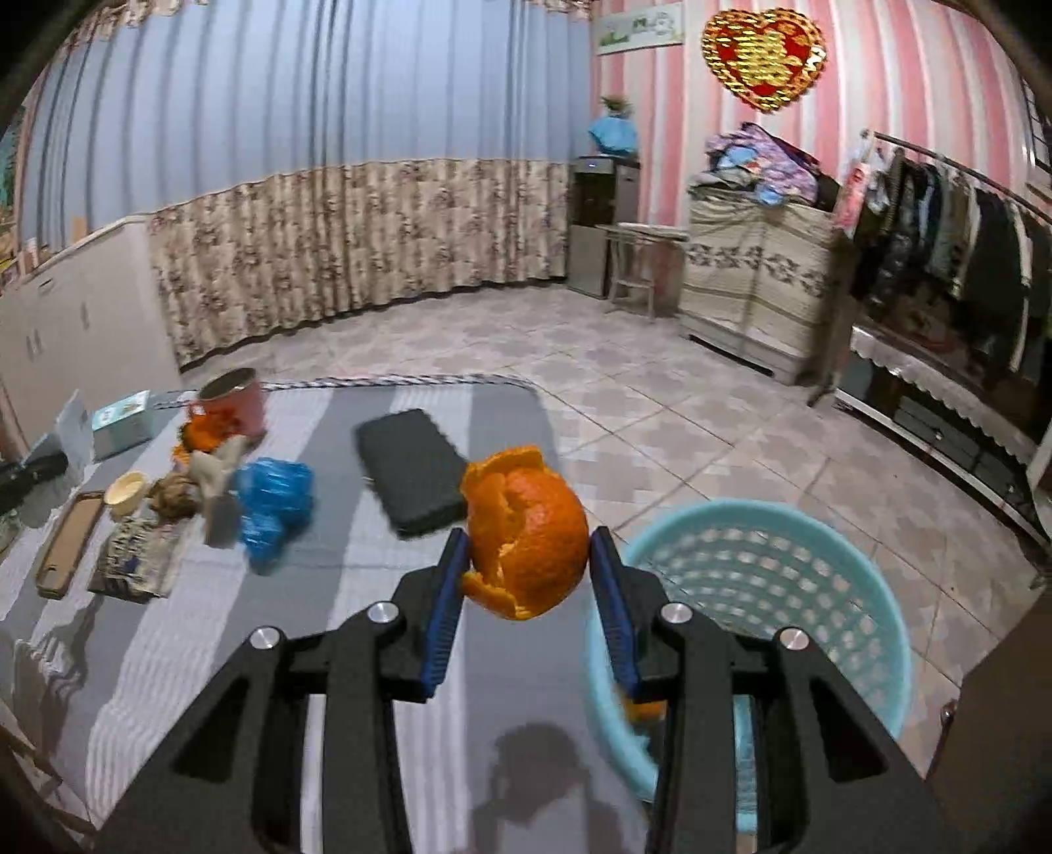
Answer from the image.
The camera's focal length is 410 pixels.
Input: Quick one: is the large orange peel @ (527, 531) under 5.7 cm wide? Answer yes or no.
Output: yes
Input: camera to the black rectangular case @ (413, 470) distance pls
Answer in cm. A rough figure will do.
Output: I'd say 33 cm.
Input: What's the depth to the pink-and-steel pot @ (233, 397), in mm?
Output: Looks like 333 mm.
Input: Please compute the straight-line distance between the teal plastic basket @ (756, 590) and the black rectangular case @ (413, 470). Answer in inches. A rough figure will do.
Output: About 13 in, straight-line.
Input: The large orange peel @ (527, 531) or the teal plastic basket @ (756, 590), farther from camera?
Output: It would be the teal plastic basket.
